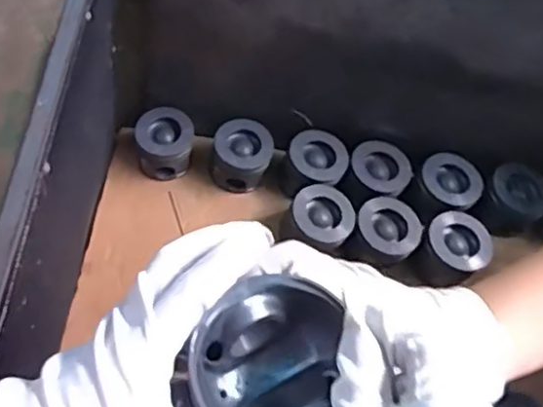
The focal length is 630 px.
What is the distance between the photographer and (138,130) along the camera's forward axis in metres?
0.879

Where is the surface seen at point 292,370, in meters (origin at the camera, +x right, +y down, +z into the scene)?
(0.010, 0.089, 0.355)

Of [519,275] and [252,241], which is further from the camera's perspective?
[519,275]

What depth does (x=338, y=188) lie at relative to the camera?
91.4 centimetres

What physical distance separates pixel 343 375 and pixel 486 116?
673 millimetres

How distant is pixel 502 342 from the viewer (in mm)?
376

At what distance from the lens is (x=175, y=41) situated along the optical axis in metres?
0.824

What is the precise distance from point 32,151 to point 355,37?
44.2 cm

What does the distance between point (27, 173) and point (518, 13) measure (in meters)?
0.560

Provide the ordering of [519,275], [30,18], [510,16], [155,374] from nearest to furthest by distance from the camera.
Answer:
[155,374], [519,275], [510,16], [30,18]

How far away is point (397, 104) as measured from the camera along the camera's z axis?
0.887 meters

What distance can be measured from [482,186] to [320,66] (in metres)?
0.304

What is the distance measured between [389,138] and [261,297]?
0.662 metres

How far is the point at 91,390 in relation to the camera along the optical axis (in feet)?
0.977

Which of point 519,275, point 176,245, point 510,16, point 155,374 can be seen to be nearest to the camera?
point 155,374

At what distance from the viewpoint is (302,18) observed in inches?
29.77

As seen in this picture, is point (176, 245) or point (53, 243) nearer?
point (176, 245)

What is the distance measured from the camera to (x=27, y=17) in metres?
1.371

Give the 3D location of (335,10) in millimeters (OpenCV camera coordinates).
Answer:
(74, -225, 737)

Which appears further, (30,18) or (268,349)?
(30,18)

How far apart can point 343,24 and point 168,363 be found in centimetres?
55.5

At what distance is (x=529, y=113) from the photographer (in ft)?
2.898

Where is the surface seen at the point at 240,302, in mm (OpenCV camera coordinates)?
(-16, 49, 321)
